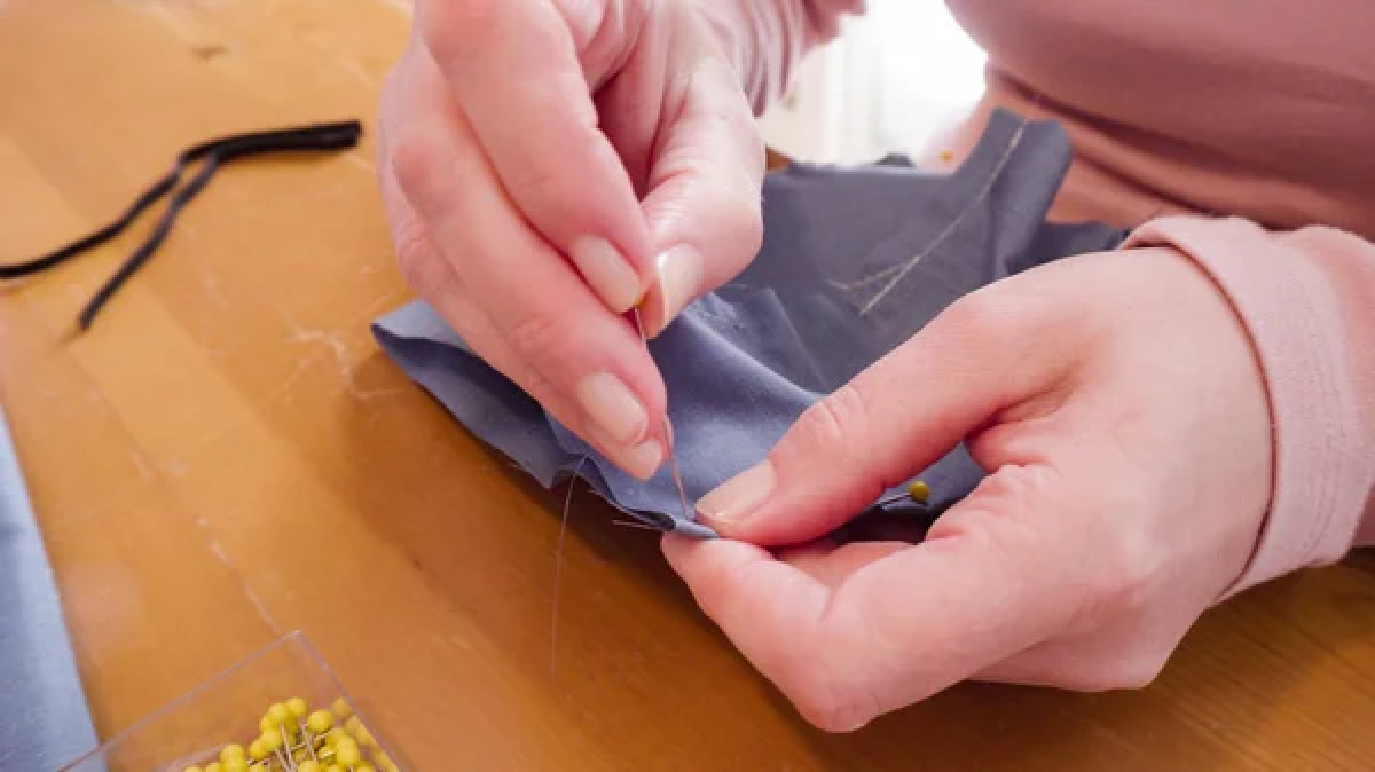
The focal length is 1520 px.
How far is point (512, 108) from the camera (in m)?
0.282
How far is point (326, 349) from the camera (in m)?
0.374
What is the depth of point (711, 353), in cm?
32.7
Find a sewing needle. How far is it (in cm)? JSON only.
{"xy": [668, 436], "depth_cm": 30.9}
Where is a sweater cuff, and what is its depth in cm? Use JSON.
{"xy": [1293, 388], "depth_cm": 27.9}
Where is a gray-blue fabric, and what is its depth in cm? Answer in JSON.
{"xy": [787, 312], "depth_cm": 35.3}
